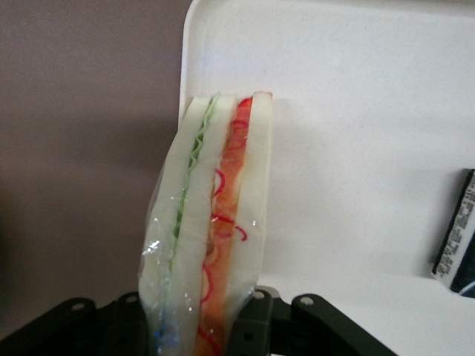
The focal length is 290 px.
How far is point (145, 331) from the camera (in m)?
0.093
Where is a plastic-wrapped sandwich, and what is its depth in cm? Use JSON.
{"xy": [203, 245], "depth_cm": 11.9}
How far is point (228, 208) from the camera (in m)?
0.128
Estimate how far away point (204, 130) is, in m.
0.155
